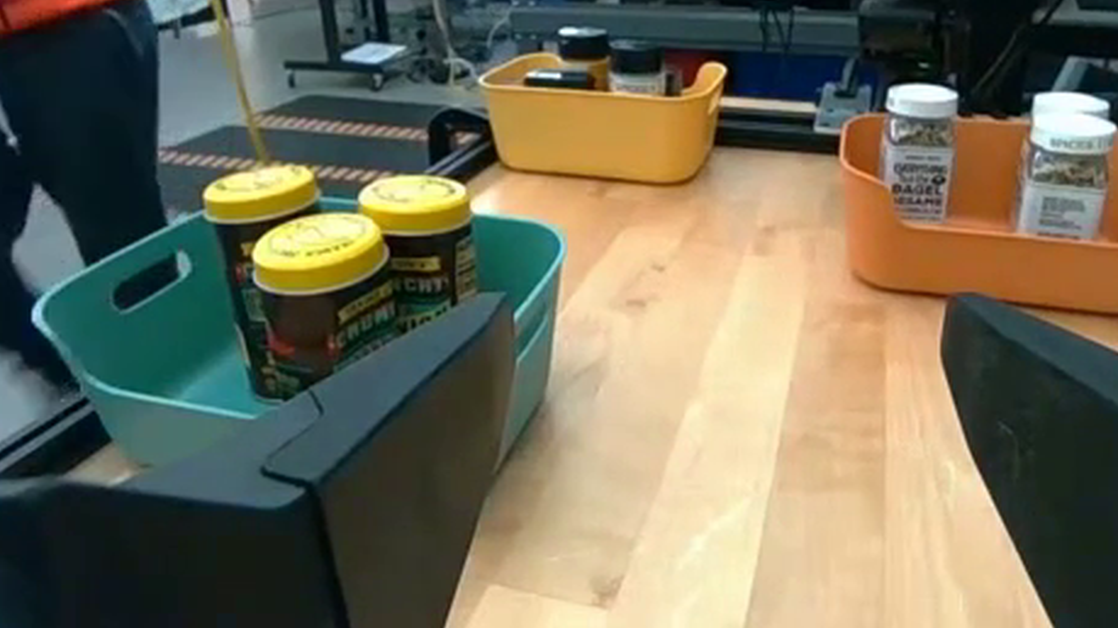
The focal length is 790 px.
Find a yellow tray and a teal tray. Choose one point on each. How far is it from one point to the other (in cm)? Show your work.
Yellow tray: at (600, 122), depth: about 65.8 cm
Teal tray: at (161, 354), depth: about 38.3 cm
Gap across the image: about 24.2 cm
Depth gap = 65.8 - 38.3 = 27.5 cm
Distance = sqrt(gap across the image^2 + depth gap^2) = sqrt(24.2^2 + 27.5^2) = 36.6 cm
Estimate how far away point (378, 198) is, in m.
0.345
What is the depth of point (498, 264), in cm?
41.1
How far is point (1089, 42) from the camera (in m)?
1.134
